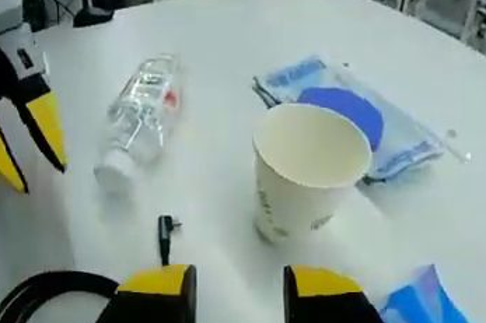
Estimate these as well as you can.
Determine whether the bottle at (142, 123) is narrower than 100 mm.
yes
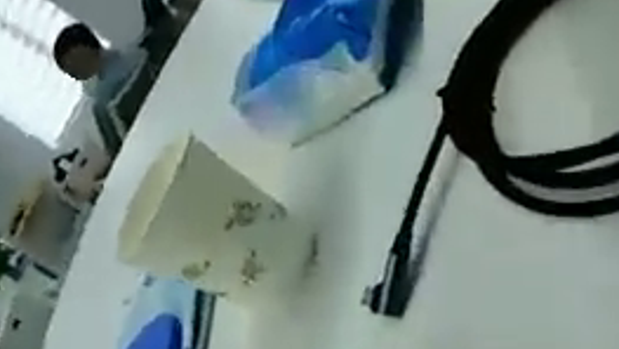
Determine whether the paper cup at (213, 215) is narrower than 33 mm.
no
